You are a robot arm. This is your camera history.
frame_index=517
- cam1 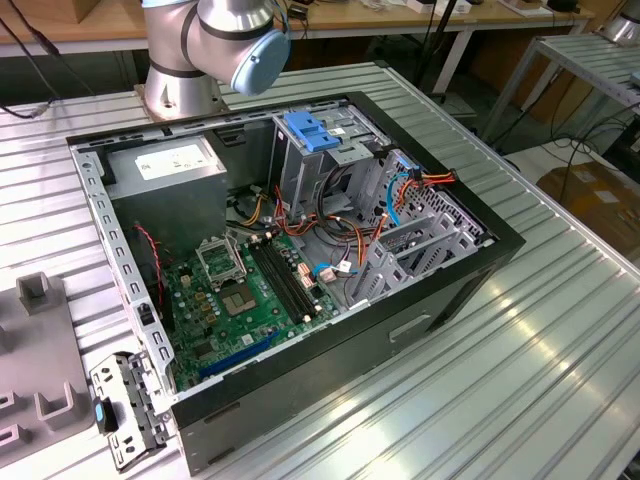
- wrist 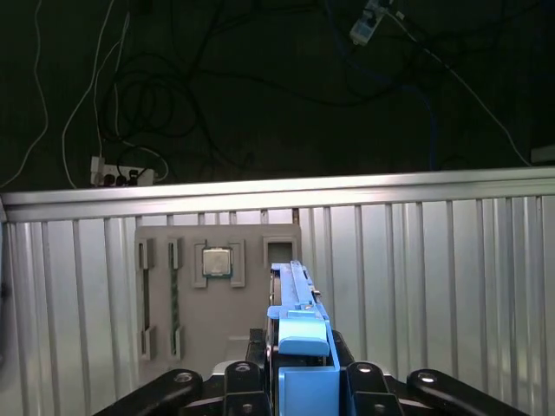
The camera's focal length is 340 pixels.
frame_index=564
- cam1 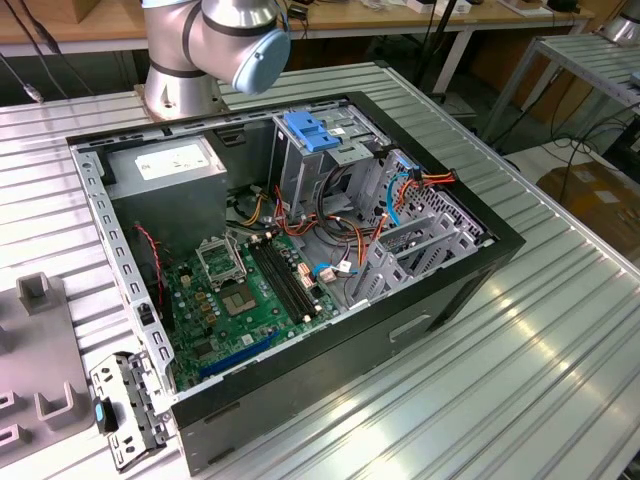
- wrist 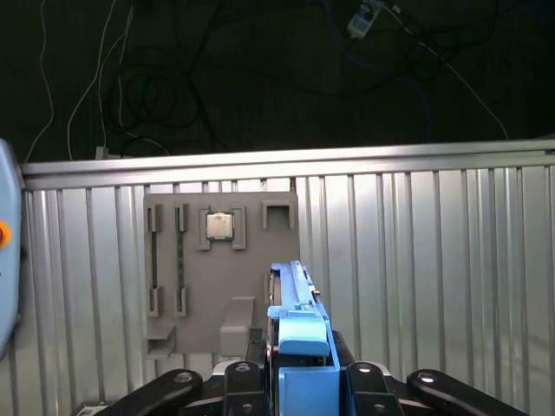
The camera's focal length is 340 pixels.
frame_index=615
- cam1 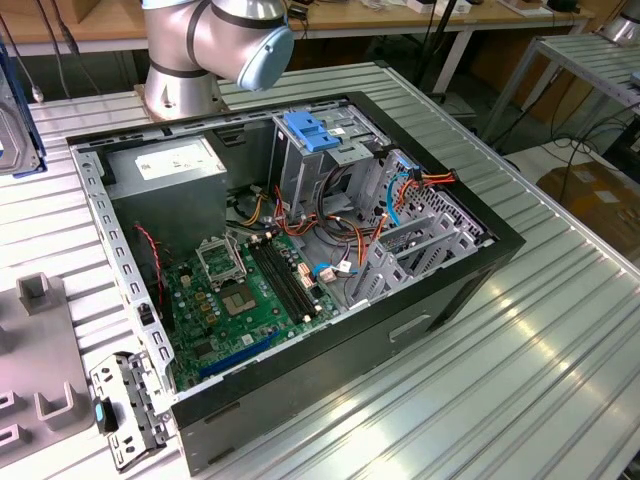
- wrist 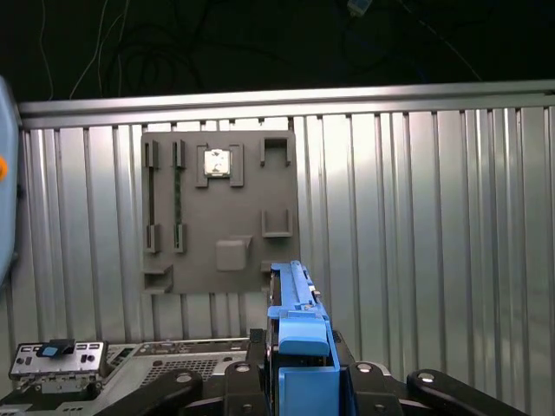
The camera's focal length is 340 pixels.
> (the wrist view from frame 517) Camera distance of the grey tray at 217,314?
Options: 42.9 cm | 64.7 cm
42.9 cm
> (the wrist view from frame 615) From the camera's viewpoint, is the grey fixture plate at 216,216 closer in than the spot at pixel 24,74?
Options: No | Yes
Yes
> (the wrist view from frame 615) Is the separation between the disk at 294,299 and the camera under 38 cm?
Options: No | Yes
Yes
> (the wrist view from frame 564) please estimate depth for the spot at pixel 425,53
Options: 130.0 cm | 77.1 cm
130.0 cm
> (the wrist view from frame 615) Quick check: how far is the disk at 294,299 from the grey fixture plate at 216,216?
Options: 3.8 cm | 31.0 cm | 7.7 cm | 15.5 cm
31.0 cm
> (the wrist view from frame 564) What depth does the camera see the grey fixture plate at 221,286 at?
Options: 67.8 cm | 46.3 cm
46.3 cm
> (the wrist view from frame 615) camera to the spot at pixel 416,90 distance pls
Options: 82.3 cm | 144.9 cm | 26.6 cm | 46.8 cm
46.8 cm
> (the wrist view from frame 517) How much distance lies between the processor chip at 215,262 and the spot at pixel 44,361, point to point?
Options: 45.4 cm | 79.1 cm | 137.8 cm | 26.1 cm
26.1 cm
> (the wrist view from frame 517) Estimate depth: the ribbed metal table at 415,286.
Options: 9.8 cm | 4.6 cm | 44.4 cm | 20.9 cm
44.4 cm
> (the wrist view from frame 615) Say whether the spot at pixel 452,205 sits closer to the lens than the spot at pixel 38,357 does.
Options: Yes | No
No
